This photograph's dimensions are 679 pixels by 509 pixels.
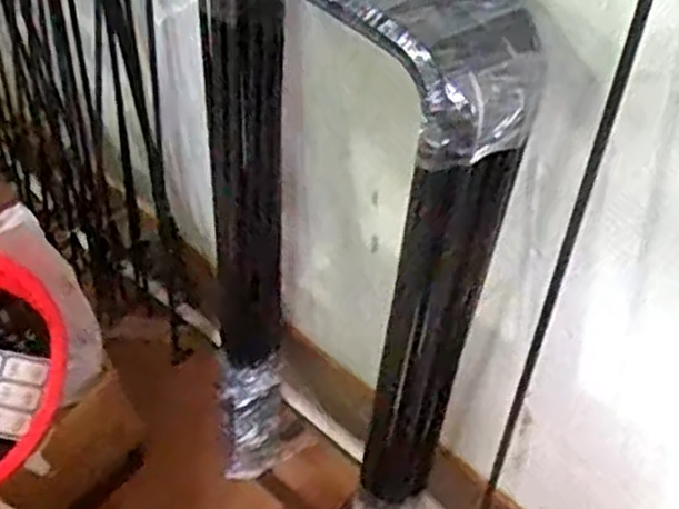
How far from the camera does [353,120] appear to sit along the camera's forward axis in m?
1.007

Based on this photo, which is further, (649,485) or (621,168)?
(649,485)

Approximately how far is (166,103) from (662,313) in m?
0.776

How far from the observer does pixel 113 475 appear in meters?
1.417

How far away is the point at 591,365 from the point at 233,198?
0.473 metres

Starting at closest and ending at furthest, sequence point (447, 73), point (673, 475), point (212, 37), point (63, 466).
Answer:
point (447, 73), point (212, 37), point (673, 475), point (63, 466)

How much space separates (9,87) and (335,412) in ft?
2.686

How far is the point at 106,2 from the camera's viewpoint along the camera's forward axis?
1144 millimetres

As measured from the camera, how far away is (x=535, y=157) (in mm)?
866

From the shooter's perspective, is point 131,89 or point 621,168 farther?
point 131,89

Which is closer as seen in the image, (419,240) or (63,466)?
(419,240)

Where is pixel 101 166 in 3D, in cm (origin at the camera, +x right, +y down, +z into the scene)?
(-40.6, -15.1, 148.8)

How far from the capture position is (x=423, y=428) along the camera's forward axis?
101.7 cm

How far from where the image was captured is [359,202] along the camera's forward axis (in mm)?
1136

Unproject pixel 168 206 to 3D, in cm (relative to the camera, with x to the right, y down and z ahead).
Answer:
(-28.5, -8.0, 146.2)

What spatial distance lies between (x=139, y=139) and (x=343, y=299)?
0.421m

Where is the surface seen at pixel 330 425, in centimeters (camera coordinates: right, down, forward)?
(-1.4, 26.3, 138.0)

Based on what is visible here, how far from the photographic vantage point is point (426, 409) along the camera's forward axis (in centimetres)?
99.6

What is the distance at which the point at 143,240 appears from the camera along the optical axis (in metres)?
1.501

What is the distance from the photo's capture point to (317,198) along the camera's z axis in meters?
1.158

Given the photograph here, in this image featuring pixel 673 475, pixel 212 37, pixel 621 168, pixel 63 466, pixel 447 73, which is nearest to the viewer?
pixel 447 73

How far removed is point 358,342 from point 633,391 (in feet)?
1.532

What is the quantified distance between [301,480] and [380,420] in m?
0.448
